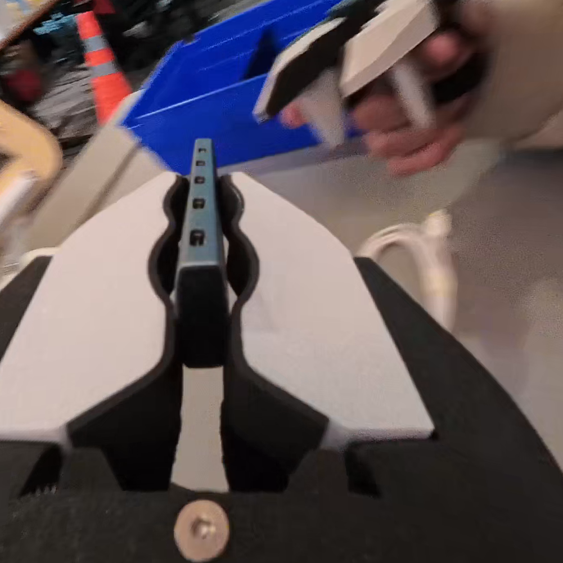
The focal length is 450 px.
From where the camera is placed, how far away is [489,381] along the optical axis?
79mm

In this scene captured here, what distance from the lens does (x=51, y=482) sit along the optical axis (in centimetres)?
6.1

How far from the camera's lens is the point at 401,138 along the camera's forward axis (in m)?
0.281

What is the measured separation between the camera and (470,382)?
0.078 metres

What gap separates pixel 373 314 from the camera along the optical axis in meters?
0.087

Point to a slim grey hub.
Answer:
(201, 237)

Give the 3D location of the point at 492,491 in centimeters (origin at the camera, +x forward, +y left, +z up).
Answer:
(6.6, -2.5, -2.5)

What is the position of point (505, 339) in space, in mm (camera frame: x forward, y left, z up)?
(293, -123, -28)

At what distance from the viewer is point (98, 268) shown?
0.286 feet

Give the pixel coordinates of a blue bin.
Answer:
[214, 86]

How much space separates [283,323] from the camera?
8.2 centimetres

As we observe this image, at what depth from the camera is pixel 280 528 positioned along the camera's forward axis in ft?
0.178
